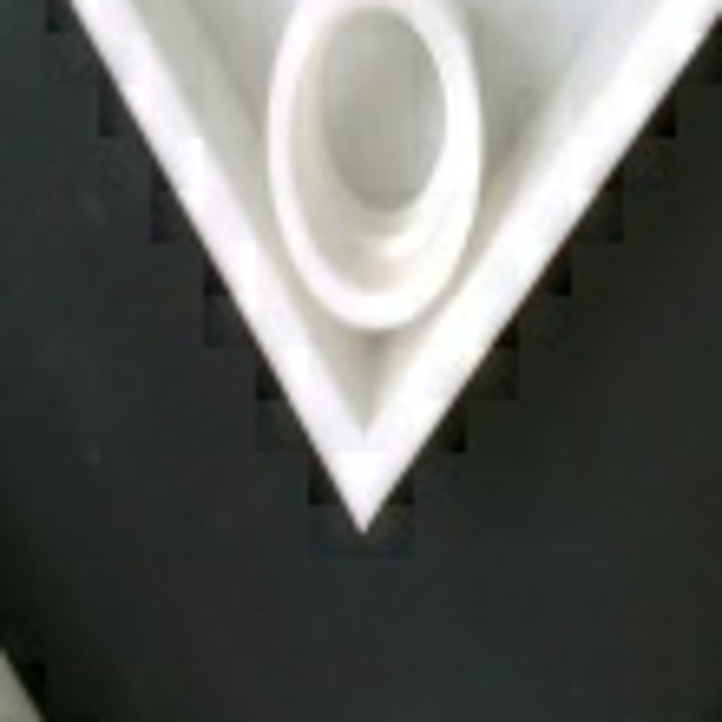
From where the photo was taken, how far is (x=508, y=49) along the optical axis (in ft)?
0.591

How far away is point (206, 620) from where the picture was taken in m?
0.203

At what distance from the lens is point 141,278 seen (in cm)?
19.2

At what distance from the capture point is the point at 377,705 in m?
0.204

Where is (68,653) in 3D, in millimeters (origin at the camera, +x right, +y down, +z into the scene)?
(-55, 31, 205)

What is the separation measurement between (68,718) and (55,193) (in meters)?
0.058

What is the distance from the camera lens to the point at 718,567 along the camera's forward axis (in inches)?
7.65

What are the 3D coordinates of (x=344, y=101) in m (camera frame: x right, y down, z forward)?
(-0.003, -0.026, 0.183)

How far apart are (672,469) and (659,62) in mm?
49

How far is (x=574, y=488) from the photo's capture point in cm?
19.3

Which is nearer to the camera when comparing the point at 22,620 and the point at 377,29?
the point at 377,29

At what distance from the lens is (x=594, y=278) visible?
0.186m

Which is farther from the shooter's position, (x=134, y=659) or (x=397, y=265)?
(x=134, y=659)

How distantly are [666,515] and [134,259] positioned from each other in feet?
0.335

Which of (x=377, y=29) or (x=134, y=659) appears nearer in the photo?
(x=377, y=29)

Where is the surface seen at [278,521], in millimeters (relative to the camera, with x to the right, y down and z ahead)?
(-15, 17, 198)

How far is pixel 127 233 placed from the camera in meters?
0.191

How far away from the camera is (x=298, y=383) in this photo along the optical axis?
0.169m

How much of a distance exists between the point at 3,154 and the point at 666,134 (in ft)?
0.384

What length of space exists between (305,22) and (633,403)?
0.073m

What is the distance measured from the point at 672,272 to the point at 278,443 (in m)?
0.075
